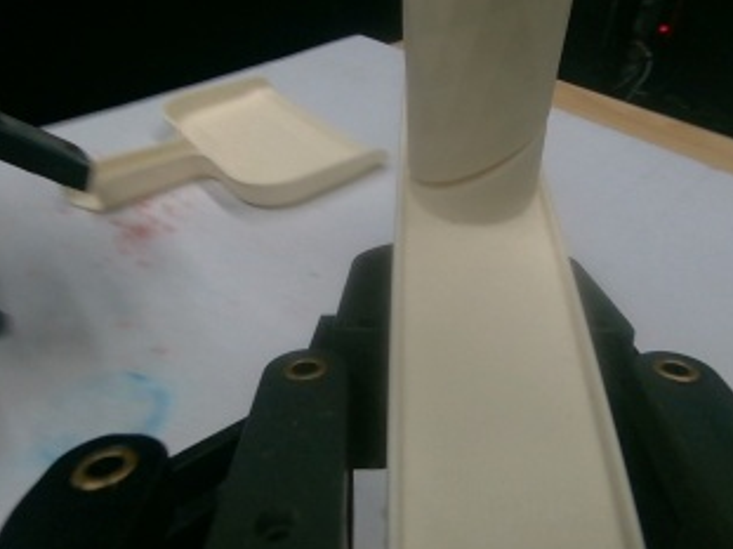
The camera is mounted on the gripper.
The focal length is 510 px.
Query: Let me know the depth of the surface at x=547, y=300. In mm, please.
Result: 80 millimetres
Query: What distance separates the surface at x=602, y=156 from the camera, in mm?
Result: 358 millimetres
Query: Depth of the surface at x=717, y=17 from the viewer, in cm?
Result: 144.2 centimetres
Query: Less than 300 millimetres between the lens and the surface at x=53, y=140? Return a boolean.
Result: true
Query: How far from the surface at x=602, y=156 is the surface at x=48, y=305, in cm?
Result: 35.8 centimetres
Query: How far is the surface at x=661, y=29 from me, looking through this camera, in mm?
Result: 1583 millimetres
